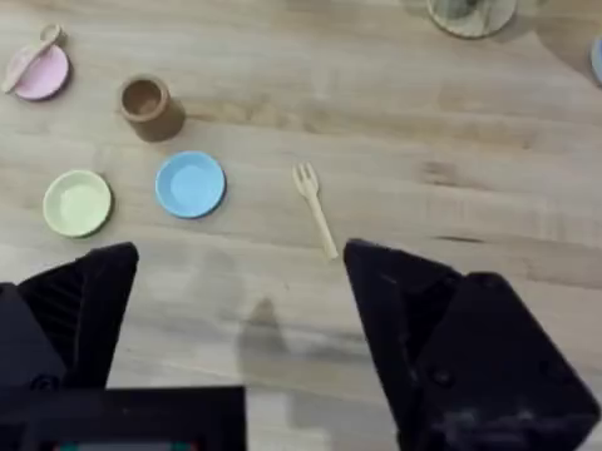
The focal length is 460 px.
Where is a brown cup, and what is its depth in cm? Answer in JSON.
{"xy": [153, 114], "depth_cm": 49.2}
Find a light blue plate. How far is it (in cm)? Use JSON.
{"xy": [190, 179], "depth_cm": 52.4}
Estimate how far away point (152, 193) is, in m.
0.531
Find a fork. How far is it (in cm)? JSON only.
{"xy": [307, 183], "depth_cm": 51.0}
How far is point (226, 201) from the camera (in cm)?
51.9
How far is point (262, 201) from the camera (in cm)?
51.5
